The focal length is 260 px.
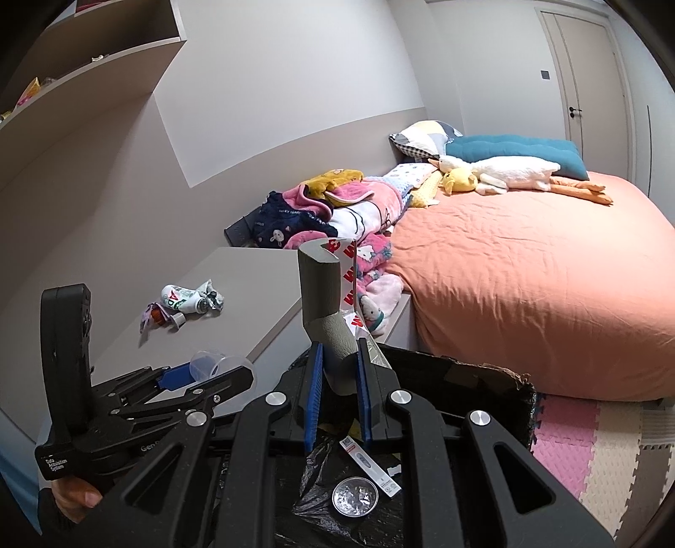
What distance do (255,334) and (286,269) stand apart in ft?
0.564

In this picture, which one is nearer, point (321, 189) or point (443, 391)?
point (443, 391)

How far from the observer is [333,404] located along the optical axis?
0.470 m

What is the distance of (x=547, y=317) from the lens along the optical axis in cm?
57.5

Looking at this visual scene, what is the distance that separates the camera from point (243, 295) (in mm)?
483

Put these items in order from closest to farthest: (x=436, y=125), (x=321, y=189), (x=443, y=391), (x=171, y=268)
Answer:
(x=443, y=391)
(x=171, y=268)
(x=321, y=189)
(x=436, y=125)

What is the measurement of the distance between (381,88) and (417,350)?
1.772m

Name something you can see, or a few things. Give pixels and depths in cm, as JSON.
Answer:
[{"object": "bent grey foam tube", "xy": [322, 303], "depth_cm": 12.5}]

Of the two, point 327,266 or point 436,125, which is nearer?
point 327,266

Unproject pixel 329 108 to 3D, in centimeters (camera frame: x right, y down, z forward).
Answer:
(-4.9, -89.6, 110.3)

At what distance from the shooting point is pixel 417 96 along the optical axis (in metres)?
2.057

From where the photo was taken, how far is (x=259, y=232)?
0.821 meters

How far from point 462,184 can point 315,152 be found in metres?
0.795

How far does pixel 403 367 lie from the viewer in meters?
0.388

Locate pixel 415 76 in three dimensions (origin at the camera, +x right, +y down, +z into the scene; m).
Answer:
(0.818, -2.224, 2.011)

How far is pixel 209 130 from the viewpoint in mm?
665

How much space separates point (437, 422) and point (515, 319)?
2.514 ft

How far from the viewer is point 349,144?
4.134 ft
